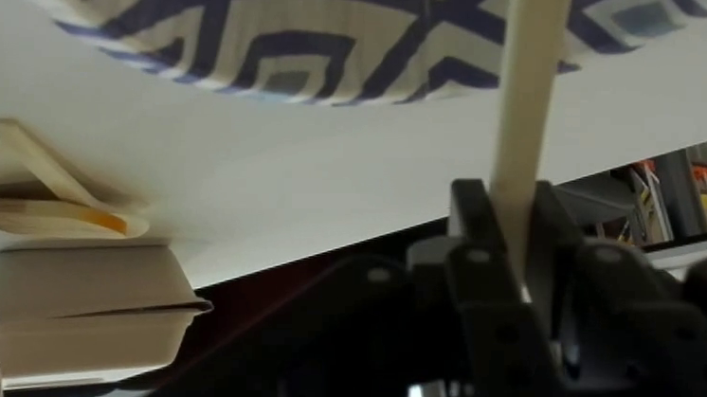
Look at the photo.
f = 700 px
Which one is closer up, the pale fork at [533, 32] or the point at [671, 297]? The point at [671, 297]
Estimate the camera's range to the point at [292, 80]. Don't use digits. One hundred fifty-two millimetres
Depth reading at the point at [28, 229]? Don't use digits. Three hundred forty-nine millimetres
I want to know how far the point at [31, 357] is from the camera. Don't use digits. Four hundred fifteen millimetres
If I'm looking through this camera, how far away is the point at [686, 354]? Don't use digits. Ninety-two millimetres
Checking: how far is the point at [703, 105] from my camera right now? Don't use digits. Three hundred twenty-six millimetres
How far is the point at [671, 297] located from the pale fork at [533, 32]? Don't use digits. Fifty-seven millimetres
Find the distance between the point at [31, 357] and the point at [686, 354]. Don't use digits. Four hundred two millimetres
